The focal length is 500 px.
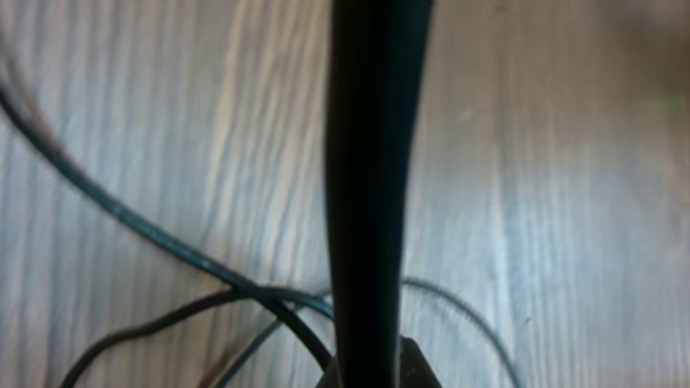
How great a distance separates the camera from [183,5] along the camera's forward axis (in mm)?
251

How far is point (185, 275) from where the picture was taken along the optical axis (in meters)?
0.24

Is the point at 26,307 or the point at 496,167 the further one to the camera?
the point at 496,167

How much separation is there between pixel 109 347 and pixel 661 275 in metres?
0.35

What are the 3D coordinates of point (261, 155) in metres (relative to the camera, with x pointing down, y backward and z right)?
(-0.020, -0.256, -0.042)

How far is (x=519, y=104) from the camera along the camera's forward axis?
31.1cm

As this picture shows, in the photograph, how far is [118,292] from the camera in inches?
9.06

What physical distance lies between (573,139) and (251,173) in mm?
214

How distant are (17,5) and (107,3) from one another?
35 mm

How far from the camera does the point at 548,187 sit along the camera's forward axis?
312 mm

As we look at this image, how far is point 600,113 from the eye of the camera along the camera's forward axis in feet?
1.09

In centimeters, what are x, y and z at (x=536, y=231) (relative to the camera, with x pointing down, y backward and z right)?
(2.4, -30.5, 12.1)

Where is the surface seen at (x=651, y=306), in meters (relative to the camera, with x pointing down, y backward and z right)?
(0.079, -0.330, 0.214)

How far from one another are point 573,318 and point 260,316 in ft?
0.65

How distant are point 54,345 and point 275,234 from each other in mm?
104

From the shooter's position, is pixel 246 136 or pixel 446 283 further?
pixel 446 283

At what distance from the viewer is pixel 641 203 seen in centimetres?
33.7

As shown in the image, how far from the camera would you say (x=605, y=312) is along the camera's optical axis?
316 mm

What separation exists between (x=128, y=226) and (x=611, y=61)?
1.079 feet

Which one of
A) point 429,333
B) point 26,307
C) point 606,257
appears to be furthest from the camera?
point 606,257

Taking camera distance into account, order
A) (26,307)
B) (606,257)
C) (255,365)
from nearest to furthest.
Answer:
(26,307)
(255,365)
(606,257)

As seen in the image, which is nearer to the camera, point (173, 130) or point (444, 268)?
point (173, 130)

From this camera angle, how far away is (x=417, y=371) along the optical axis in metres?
0.07
